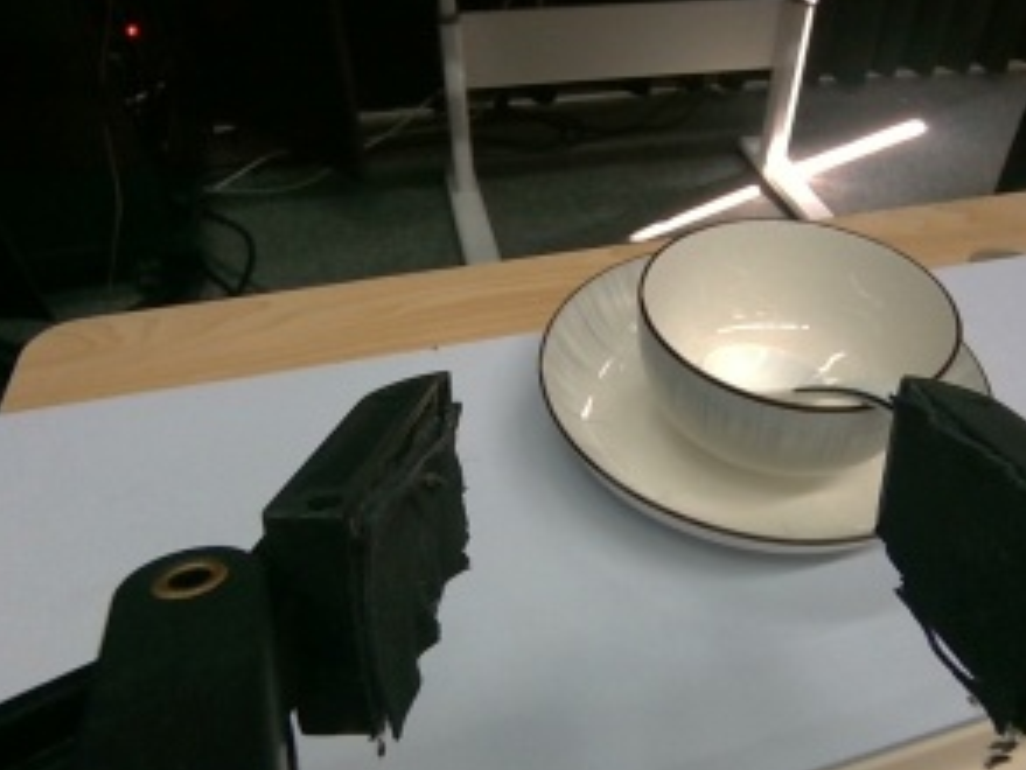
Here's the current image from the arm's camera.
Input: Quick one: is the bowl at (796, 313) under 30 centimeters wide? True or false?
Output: True.
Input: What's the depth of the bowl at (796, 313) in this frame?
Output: 32.0 centimeters.
